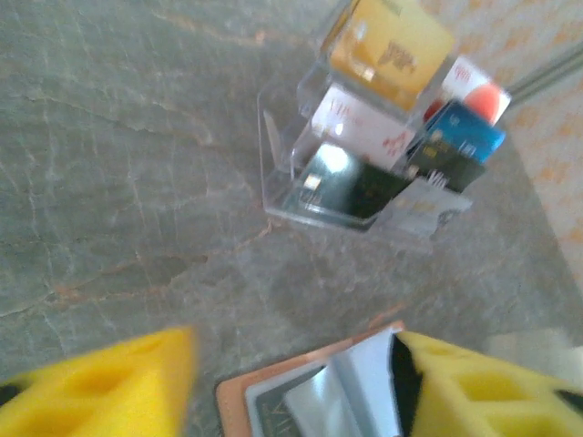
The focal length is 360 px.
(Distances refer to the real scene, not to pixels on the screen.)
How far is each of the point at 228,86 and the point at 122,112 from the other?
89mm

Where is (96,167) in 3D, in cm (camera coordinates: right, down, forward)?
(-9.6, -2.6, 17.9)

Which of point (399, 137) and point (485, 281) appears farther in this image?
point (485, 281)

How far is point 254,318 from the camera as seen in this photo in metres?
0.202

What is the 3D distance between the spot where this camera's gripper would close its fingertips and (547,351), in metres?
0.086

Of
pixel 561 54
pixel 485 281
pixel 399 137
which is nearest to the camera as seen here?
pixel 399 137

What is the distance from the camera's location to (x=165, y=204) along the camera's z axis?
0.641ft

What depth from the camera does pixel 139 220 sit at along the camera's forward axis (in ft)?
0.599

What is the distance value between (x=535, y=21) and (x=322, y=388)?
0.785 meters

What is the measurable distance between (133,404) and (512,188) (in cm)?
68.7

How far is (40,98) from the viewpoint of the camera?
0.176 meters

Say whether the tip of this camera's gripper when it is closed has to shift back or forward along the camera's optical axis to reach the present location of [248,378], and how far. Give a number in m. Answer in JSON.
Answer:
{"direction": "forward", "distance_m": 0.091}

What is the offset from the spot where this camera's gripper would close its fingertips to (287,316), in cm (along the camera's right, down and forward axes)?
(-0.1, 2.4, 12.2)

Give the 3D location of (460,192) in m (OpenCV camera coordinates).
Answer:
(0.158, -0.024, 0.325)

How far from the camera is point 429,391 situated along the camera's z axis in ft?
0.224

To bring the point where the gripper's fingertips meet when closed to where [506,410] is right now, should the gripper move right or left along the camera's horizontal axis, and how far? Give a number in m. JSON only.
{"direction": "right", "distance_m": 0.034}

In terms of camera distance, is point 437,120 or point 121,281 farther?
point 437,120

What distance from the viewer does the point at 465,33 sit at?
66.9 centimetres

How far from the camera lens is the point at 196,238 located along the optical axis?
198 millimetres

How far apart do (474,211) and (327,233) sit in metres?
0.288

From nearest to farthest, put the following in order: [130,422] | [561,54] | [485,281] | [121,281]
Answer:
[130,422]
[121,281]
[485,281]
[561,54]

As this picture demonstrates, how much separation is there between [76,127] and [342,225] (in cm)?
18.5

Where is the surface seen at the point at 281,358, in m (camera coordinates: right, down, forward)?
(-0.003, 0.079, 0.202)

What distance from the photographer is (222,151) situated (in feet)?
0.773

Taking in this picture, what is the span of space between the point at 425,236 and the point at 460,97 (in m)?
0.130

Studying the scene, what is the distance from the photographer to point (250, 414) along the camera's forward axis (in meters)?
0.178

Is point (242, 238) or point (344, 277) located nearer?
point (242, 238)
